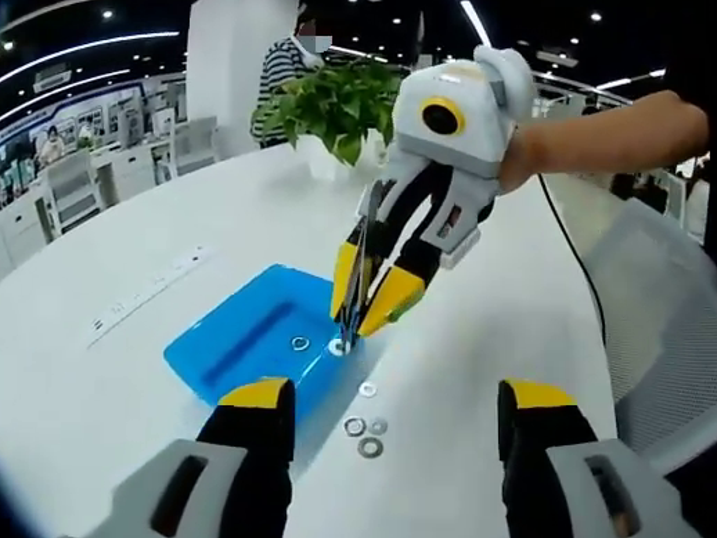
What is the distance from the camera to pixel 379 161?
87.0 cm

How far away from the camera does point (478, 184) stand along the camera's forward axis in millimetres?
176

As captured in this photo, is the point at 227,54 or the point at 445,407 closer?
the point at 445,407

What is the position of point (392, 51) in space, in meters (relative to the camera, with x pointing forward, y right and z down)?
(4.206, 0.491, -3.918)

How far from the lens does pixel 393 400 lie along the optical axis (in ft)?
0.779

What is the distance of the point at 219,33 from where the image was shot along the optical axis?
6.997 feet

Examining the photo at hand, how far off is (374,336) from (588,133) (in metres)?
0.297

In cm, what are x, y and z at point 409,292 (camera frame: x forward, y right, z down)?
(16.5, 2.9, 1.4)

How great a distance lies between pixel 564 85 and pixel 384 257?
6.454 metres

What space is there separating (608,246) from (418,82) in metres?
0.462

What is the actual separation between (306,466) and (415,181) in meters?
0.228

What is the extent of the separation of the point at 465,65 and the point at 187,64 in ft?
13.177

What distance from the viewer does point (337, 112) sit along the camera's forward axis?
1.975ft

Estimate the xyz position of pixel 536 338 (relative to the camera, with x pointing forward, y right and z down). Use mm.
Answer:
(286, 202, 84)

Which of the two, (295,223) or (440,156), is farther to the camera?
(295,223)

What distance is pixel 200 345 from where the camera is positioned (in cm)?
24.1

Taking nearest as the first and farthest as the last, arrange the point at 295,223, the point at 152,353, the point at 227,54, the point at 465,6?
the point at 152,353, the point at 295,223, the point at 227,54, the point at 465,6

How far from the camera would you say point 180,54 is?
329.1 cm

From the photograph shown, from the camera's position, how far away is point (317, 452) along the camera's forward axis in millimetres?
195

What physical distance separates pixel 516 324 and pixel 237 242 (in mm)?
443

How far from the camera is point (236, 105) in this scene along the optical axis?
8.409 feet

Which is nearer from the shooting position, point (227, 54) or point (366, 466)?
point (366, 466)

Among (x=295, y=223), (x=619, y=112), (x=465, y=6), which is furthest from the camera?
(x=465, y=6)
